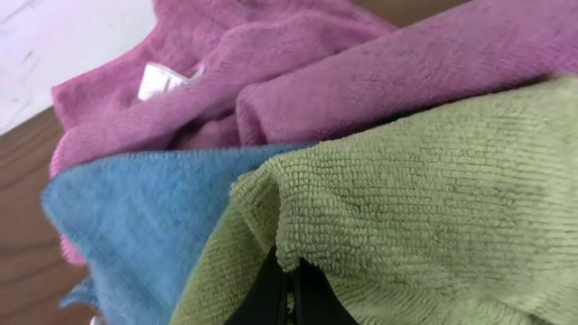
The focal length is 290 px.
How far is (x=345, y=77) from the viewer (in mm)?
112

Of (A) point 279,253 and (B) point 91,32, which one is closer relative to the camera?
(A) point 279,253

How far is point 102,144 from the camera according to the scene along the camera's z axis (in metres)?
0.136

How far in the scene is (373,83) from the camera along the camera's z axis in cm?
10.9

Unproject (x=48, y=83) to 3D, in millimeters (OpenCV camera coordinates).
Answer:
(-196, -64, 239)

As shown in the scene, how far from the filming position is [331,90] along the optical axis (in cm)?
11.2

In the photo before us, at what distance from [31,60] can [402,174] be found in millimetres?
315

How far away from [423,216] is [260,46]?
0.105m

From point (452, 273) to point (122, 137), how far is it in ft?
0.468

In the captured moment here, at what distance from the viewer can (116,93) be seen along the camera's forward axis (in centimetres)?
20.3

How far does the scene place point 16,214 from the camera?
0.665 ft

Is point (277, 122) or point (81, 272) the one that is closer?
point (277, 122)

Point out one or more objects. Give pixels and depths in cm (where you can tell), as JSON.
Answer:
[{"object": "smooth white tag", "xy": [162, 81], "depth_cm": 15.1}, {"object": "purple terry cloth", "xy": [379, 73], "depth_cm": 10.9}, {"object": "blue microfibre cloth", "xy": [135, 225]}, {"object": "lime yellow-green terry cloth", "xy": [424, 189], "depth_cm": 8.6}, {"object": "purple plush cloth", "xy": [362, 62], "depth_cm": 11.2}]

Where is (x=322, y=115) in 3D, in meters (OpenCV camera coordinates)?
(0.014, -0.018, 0.112)

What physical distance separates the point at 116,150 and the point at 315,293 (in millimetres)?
118

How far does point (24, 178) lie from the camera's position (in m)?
0.212

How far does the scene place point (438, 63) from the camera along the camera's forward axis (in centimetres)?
10.6

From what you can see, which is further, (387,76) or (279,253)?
(387,76)
